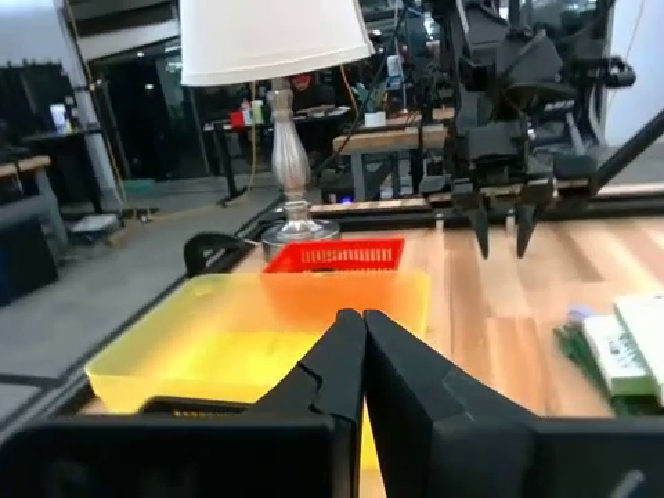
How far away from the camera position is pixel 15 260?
116.19 inches

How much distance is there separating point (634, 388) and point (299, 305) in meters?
0.295

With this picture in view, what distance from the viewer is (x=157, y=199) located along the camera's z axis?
5081 millimetres

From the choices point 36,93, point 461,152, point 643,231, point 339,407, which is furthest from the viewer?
point 36,93

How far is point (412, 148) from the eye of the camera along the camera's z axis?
6.445 feet

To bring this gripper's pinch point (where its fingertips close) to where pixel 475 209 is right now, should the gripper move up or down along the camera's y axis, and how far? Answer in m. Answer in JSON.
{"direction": "up", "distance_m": 0.065}

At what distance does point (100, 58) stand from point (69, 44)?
0.360m

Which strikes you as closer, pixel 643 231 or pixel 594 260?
pixel 594 260

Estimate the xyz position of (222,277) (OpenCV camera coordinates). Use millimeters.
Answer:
(-119, 31, 483)

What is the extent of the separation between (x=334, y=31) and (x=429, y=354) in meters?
0.534

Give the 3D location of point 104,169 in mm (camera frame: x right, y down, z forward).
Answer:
(-2245, -785, 4365)

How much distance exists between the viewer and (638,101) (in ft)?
11.125

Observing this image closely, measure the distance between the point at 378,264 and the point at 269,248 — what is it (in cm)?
20.4

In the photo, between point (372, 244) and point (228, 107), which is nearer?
point (372, 244)

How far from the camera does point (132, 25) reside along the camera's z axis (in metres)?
4.175

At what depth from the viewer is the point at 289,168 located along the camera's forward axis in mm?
665

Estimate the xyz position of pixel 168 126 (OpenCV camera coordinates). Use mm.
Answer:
(-1788, -1335, 4853)

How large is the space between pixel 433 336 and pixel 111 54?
4.879 metres

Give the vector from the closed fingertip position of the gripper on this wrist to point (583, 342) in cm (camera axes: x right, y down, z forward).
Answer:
(20.4, 5.9, 27.0)

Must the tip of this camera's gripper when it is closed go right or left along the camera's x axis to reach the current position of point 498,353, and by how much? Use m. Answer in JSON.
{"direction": "right", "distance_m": 0.141}

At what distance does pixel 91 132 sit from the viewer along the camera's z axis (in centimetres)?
386.6

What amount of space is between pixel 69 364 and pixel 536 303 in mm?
2267

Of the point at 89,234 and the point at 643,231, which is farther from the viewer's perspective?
the point at 89,234

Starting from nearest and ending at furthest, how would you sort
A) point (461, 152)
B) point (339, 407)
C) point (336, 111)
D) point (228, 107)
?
point (339, 407) < point (461, 152) < point (336, 111) < point (228, 107)

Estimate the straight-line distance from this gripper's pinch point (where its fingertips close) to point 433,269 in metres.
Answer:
0.502

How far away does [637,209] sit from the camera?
67.5cm

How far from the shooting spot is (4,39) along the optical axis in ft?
11.483
